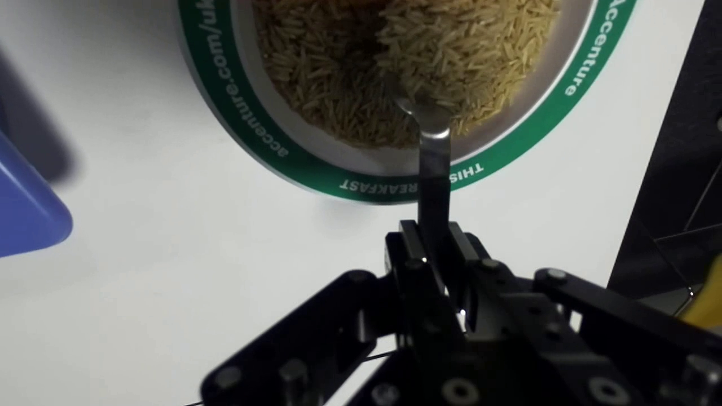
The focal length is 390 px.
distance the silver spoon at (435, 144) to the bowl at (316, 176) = 5.4 centimeters
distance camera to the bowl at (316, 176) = 17.0 centimeters
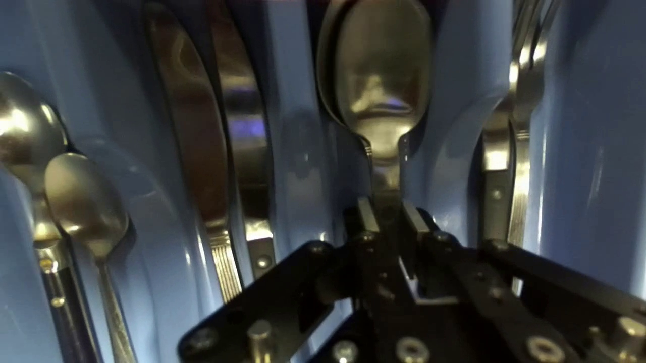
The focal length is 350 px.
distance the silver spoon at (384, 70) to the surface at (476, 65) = 3.3 centimeters
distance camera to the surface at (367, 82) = 13.6 centimeters
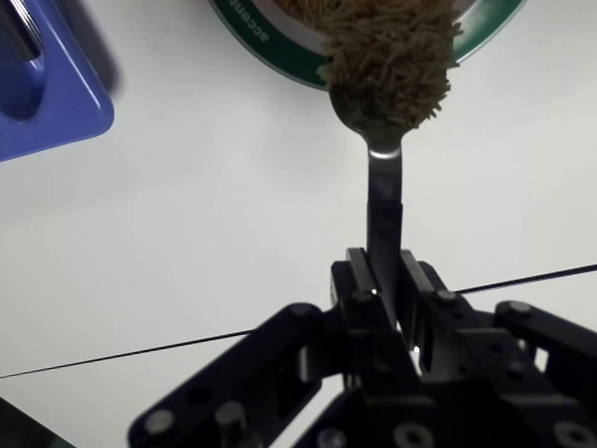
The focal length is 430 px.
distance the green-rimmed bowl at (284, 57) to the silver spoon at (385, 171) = 10.4 centimeters
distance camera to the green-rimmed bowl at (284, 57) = 21.8 centimeters
